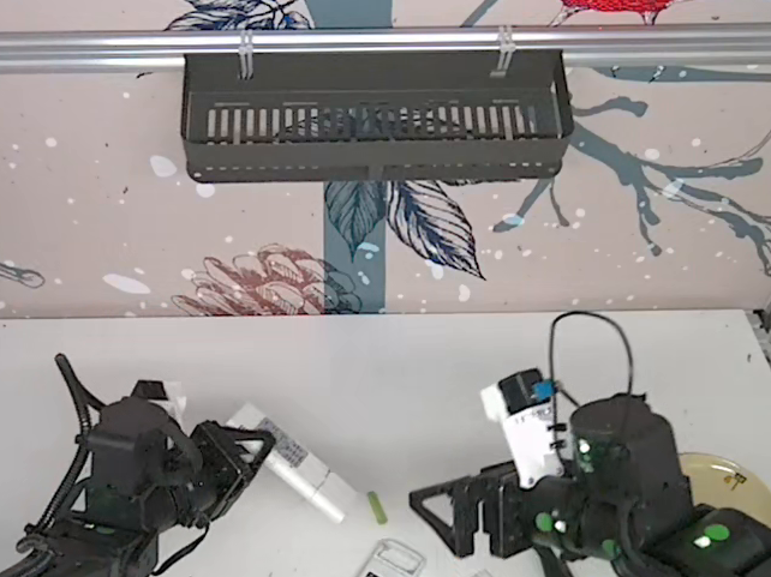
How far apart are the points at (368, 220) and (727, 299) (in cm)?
53.0
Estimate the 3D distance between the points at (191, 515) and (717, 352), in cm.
79.2
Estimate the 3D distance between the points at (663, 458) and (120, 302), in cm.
83.4
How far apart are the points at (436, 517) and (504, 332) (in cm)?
56.2
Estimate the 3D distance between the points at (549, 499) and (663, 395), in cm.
53.8
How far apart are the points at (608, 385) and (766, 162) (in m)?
0.333
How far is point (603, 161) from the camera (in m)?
1.086
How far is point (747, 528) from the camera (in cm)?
58.7
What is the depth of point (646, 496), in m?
0.605
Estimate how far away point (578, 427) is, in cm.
62.7
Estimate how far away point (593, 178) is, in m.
1.103
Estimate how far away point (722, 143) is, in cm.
106.1
